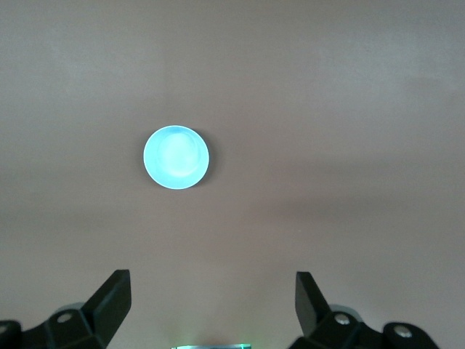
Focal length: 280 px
- TCP lateral offset to the blue bowl seen at (x=176, y=159): 10.0 cm left.
- the blue bowl seen at (x=176, y=159) ahead of fingertips along the gripper's axis: 40.5 cm.
